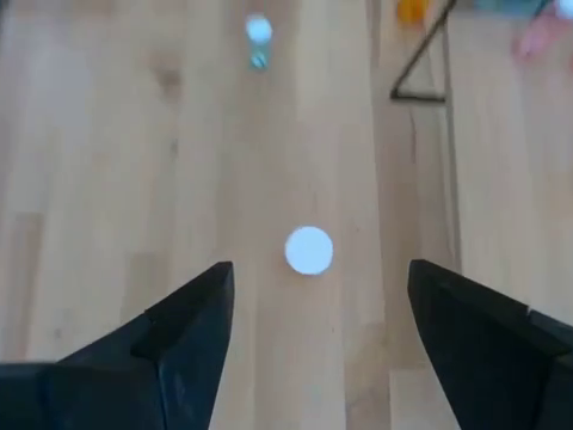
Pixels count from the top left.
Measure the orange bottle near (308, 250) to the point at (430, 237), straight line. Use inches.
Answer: Looks like 6.5 in.
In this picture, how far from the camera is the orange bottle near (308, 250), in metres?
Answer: That's 0.370 m.
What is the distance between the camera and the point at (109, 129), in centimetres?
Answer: It's 45.1 cm away.
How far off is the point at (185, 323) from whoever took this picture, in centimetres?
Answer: Its depth is about 6.9 cm.
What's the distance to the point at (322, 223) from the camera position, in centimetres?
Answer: It's roughly 44.1 cm from the lens.
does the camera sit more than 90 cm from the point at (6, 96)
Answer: no
